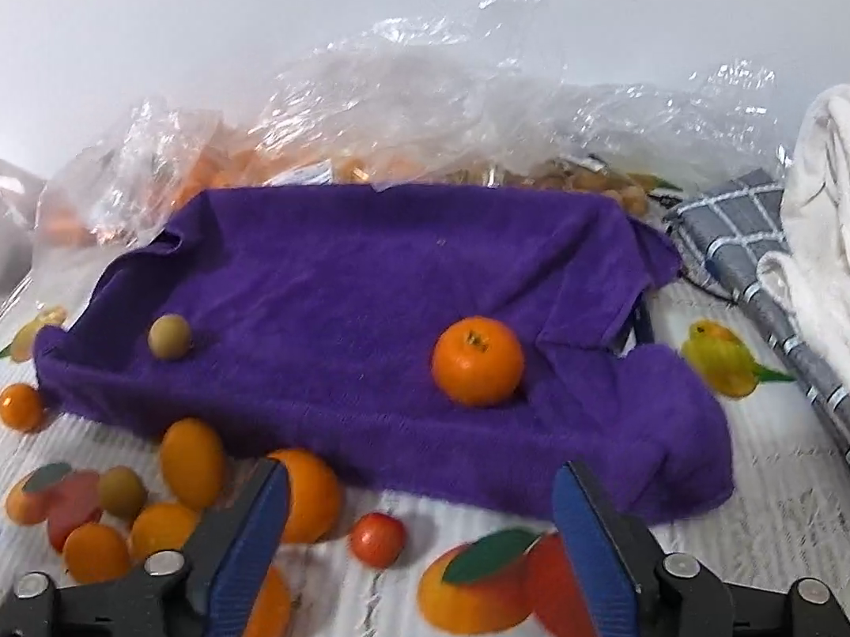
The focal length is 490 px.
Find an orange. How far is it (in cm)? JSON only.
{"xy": [479, 363], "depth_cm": 21.0}
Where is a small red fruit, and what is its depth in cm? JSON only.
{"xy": [378, 537], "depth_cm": 17.1}
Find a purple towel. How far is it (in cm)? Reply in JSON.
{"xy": [316, 299], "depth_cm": 29.9}
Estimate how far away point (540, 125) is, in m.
0.306
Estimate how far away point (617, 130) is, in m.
0.286
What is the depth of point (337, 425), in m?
0.190
